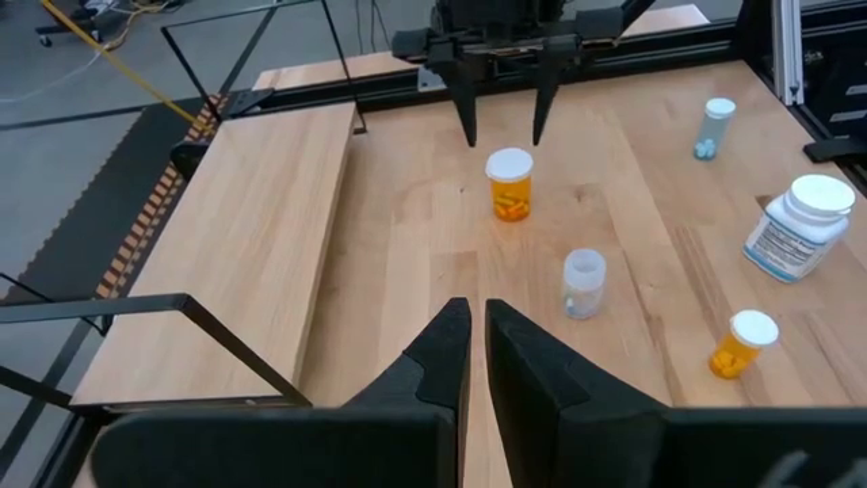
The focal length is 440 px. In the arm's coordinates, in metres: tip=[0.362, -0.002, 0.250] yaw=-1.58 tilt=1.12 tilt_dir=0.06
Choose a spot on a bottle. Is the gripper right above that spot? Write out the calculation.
Bottle: pixel (802, 228)
Going straight down, the gripper lands: below the image
Gap right in the image ≈ 0.244 m
Gap up in the image ≈ 0.179 m
Image right, in the arm's axes = (cos(yaw), sin(yaw)) = (cos(-1.58), sin(-1.58)) = (-0.009, -1.000)
Image up, in the arm's axes = (-sin(yaw), cos(yaw)) = (1.000, -0.009)
Move = gap right × image right + gap up × image up = 0.244 × (-0.009, -1.000) + 0.179 × (1.000, -0.009) = (0.177, -0.246) m
New position = tip + move = (0.362, -0.002) + (0.177, -0.246) = (0.539, -0.248) m
Distance to move = √(0.177² + (-0.246)²) = 0.303 m
Lined up (within 0.02 m)? 0.303 ≥ 0.02, so no
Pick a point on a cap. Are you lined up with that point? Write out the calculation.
Cap: pixel (510, 161)
Going straight down, the gripper lands: below the image
Gap right in the image ≈ 0.035 m
Gap up in the image ≈ 0.296 m
Image right, in the arm's axes = (cos(yaw), sin(yaw)) = (cos(-1.58), sin(-1.58)) = (-0.009, -1.000)
Image up, in the arm's axes = (-sin(yaw), cos(yaw)) = (1.000, -0.009)
Move = gap right × image right + gap up × image up = 0.035 × (-0.009, -1.000) + 0.296 × (1.000, -0.009) = (0.296, -0.038) m
New position = tip + move = (0.362, -0.002) + (0.296, -0.038) = (0.658, -0.040) m
Distance to move = √(0.296² + (-0.038)²) = 0.298 m
Lined up (within 0.02 m)? 0.298 ≥ 0.02, so no
